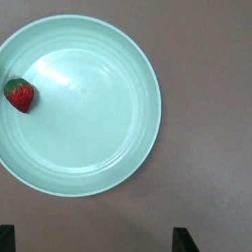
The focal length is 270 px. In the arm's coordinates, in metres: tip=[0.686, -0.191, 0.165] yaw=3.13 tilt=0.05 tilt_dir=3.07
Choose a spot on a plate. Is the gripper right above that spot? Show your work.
Plate: at (88, 131)
Where the gripper would land: (96, 183)
Error right in the image ≈ -0.008 m
Error up in the image ≈ 0.059 m
Image right, in the arm's axes = (cos(yaw), sin(yaw)) = (cos(3.13), sin(3.13)) = (-1.000, 0.012)
Image up, in the arm's axes = (-sin(yaw), cos(yaw)) = (-0.012, -1.000)
Move = error right × image right + error up × image up = -0.008 × (-1.000, 0.012) + 0.059 × (-0.012, -1.000) = (0.007, -0.059) m
Target = tip + move = (0.686, -0.191) + (0.007, -0.059) = (0.693, -0.250) m
Length of the move = √(0.007² + (-0.059)²) = 0.059 m
Lined up (within 0.02 m)? 0.059 ≥ 0.02, so no
